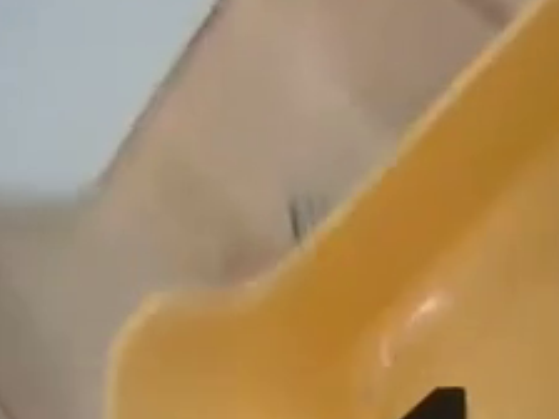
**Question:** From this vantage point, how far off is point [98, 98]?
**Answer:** 270 millimeters

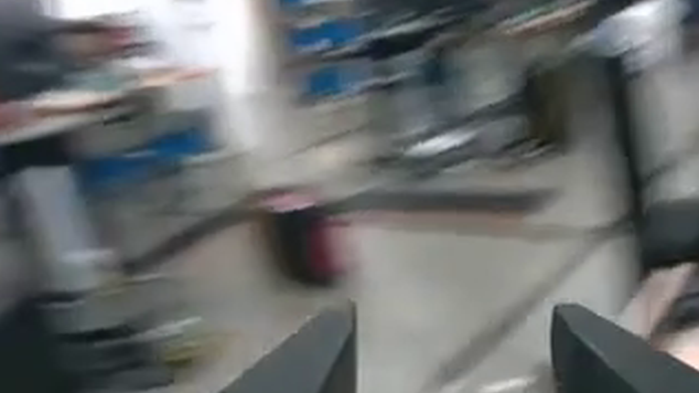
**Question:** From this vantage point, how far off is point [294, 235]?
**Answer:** 3283 millimeters

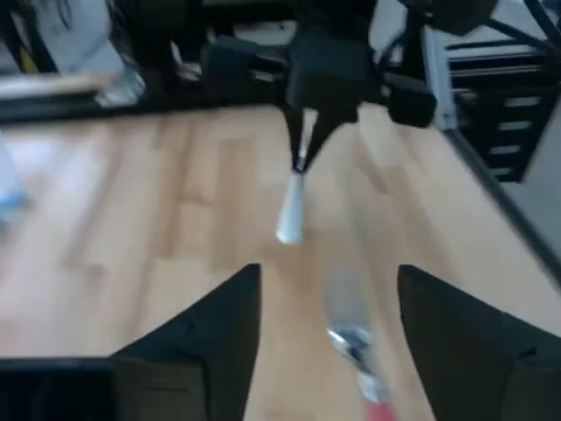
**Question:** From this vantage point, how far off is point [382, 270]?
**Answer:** 304 millimeters

